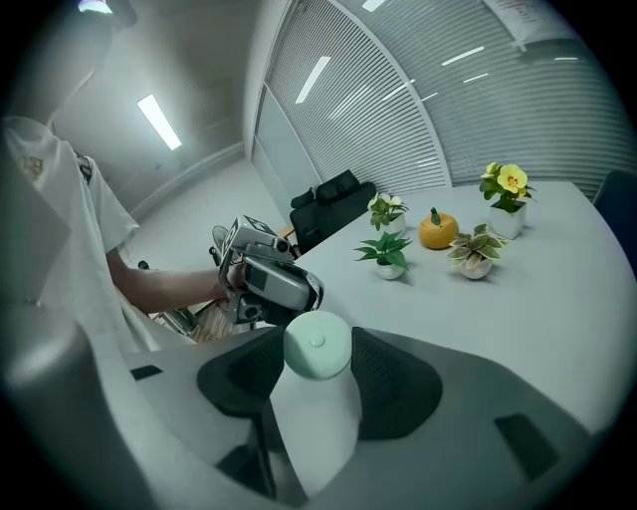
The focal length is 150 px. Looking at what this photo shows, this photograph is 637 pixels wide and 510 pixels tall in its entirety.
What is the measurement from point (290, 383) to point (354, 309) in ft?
0.60

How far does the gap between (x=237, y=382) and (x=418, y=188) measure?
1.01 m

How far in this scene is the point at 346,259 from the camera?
0.49 m

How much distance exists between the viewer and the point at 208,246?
3.02m

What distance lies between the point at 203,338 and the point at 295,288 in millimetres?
3116

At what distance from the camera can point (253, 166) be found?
122.27 inches

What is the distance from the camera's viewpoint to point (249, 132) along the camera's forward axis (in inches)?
82.39

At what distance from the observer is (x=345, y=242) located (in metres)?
0.62

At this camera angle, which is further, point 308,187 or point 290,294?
point 308,187

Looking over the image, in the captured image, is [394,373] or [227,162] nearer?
[394,373]

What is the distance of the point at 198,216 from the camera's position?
2865 millimetres

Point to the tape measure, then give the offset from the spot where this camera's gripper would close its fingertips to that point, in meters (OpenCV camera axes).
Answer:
(317,348), offset (0.007, 0.011, -0.013)

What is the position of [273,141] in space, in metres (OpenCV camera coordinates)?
(-0.593, -1.538, 1.727)

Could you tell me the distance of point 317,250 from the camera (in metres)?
0.70

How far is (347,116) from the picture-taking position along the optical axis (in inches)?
30.14

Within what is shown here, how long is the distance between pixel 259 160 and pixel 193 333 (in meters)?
3.80

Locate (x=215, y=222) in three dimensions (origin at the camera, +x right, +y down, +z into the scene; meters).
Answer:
(-2.310, -0.734, 3.020)

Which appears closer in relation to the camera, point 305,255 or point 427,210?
point 427,210
